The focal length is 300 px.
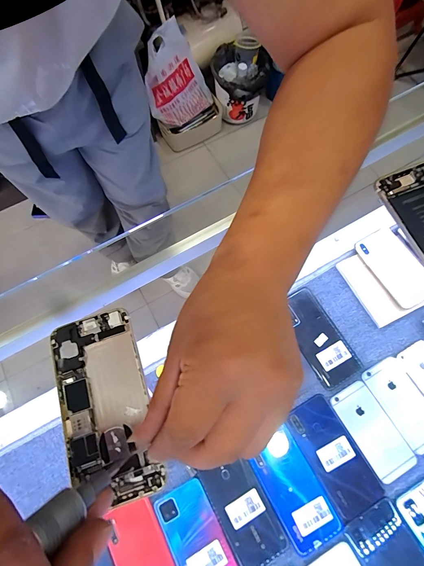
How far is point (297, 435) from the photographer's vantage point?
1.490 ft

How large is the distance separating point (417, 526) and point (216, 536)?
0.279 meters

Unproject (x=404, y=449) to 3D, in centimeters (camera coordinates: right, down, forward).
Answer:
(28.8, 24.9, 44.6)

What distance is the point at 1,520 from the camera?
0.347ft

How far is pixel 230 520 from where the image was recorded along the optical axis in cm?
42.2

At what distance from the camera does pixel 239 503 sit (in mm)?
428

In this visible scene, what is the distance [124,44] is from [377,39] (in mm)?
443

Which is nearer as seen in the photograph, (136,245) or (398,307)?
(398,307)

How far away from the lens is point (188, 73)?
1.274 metres

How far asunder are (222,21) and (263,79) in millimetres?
341

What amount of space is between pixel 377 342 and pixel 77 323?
0.471m

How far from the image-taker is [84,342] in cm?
24.4

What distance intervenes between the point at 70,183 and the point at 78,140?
0.161 metres

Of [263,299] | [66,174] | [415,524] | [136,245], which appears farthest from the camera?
[136,245]

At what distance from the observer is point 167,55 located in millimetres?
1188

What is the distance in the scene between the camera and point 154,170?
76.9cm

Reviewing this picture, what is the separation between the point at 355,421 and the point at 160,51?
139.4 cm

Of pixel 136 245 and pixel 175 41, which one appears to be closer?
pixel 136 245

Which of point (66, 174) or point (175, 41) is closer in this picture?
point (66, 174)

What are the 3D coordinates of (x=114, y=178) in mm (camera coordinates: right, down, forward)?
(-239, -255, 730)

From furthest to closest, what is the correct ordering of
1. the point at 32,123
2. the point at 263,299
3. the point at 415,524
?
1. the point at 32,123
2. the point at 415,524
3. the point at 263,299

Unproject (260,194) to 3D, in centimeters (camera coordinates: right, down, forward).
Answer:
(3.6, -6.5, 21.9)

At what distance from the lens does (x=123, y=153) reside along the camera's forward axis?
0.665 metres
